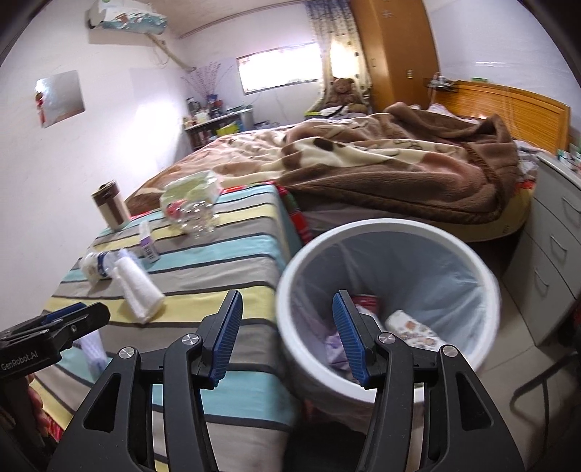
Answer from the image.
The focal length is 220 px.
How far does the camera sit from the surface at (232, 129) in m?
2.16 m
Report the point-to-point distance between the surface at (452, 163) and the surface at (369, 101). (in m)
2.12 m
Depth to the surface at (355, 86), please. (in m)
1.99 m
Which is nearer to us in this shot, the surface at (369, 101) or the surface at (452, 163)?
the surface at (452, 163)
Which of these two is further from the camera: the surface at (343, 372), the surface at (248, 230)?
the surface at (248, 230)
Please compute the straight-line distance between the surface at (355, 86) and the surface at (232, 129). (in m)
1.46 m
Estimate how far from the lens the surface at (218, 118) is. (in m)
2.13 m
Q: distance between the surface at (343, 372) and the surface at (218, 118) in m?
2.56 m
